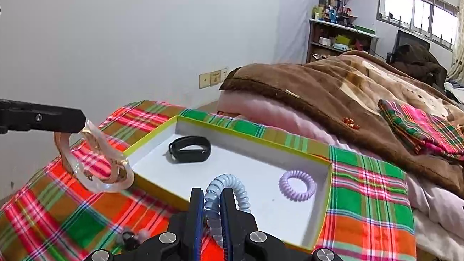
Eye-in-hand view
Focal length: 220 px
Input: Work out how far the black wristband seen at (x=194, y=155) is from the camera's viewpoint. (in cm) Round it.
Output: ~33 cm
Input: How wide does the hand have to open to take the black wristband seen at (x=194, y=155), in cm? Round it.
Output: ~7 cm
Input: Tell me which of the plaid cloth seen at (x=52, y=223) and the brown blanket seen at (x=332, y=90) is more distant from the lens.
Output: the brown blanket
